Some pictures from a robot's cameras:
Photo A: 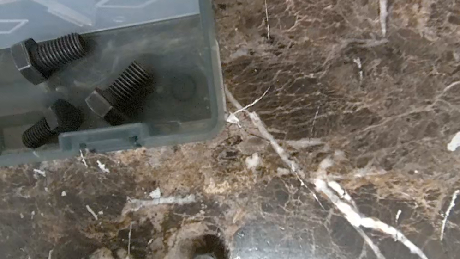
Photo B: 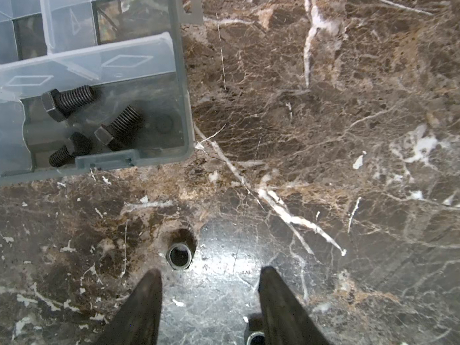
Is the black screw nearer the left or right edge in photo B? left
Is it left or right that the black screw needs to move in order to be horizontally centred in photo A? right
